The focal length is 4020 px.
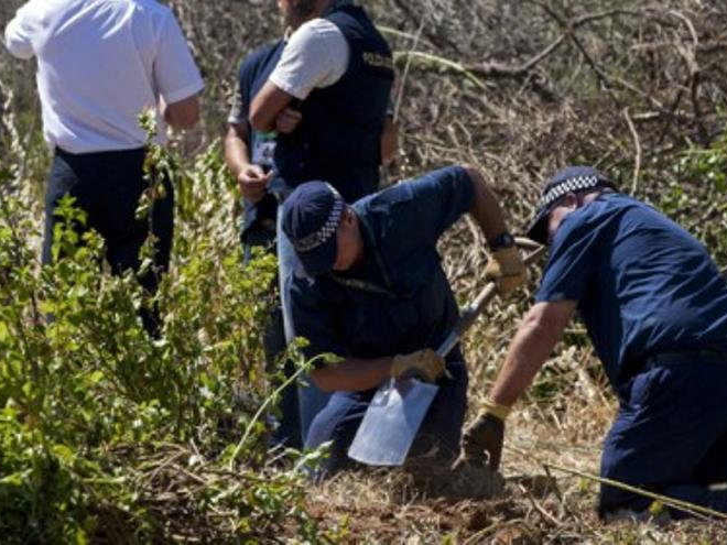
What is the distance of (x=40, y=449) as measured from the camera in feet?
27.8

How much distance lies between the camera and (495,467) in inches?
461

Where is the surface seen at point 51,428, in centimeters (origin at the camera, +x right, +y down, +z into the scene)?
(-70, 35, 899)

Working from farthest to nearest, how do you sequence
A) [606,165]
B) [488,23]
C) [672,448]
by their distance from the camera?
[488,23], [606,165], [672,448]

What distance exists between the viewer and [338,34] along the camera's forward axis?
12978 millimetres

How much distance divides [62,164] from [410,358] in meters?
2.84

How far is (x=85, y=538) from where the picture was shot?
28.2 ft

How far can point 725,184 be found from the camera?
1666 cm

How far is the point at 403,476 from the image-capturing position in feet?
37.0

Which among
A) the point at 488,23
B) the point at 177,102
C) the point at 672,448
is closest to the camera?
the point at 672,448

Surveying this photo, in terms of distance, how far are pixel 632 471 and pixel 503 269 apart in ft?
3.24

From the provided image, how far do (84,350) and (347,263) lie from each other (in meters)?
1.69

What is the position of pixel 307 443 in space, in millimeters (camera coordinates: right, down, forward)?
(-173, 530, 12487)

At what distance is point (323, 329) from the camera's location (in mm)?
11807

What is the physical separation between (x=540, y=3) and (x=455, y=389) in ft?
21.9

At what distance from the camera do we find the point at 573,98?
18.9 metres

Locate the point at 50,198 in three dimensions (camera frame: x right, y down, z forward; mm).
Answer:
(-1104, -260, 14177)

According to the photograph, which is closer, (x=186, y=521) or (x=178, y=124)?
(x=186, y=521)

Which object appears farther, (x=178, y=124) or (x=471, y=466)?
(x=178, y=124)

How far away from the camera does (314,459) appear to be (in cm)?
944

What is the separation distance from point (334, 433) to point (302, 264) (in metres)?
0.78

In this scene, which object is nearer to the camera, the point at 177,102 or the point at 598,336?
the point at 598,336

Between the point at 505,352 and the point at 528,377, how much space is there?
4461 mm
